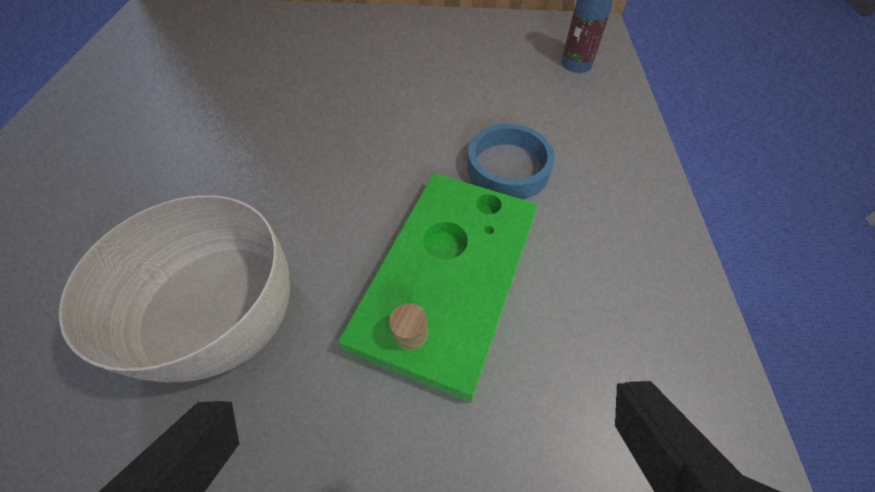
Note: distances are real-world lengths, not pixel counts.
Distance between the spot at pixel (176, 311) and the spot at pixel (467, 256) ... 245 millimetres
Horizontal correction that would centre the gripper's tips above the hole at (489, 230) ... 192 millimetres
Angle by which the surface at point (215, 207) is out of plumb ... 2°
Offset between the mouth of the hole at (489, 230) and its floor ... 6 millimetres
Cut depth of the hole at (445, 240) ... 16 millimetres
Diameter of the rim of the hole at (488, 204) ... 25 millimetres
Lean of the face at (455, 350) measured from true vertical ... 90°
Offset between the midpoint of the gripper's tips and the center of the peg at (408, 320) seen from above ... 92 millimetres
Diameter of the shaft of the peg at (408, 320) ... 27 millimetres
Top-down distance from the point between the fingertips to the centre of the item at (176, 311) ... 220 millimetres
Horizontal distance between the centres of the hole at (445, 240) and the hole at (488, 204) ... 59 millimetres
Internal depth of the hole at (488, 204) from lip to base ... 16 millimetres
